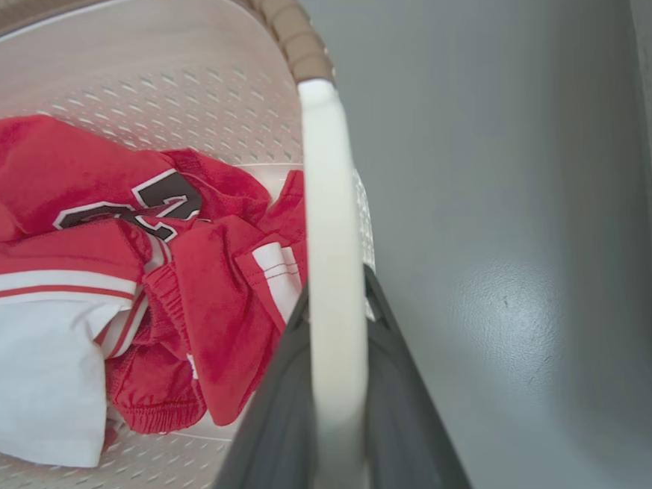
[request] Identify whichever of the spot at (83, 365) and the spot at (119, 25) lies farther from the camera. Use a full sentence.
[reply] Of the spot at (83, 365) and the spot at (119, 25), the one sitting further away is the spot at (83, 365).
[request] What's the depth to the spot at (116, 99)? Use a full sentence.
[reply] Looking through the camera, the spot at (116, 99) is about 177 millimeters away.
[request] Can you tell how far the spot at (190, 393) is from the camera? Use a full sentence.
[reply] The estimated depth of the spot at (190, 393) from the camera is 202 millimeters.
[request] How far does the spot at (22, 369) lie from the point of view of this shot? Use a full sentence.
[reply] The spot at (22, 369) has a depth from the camera of 180 millimeters.
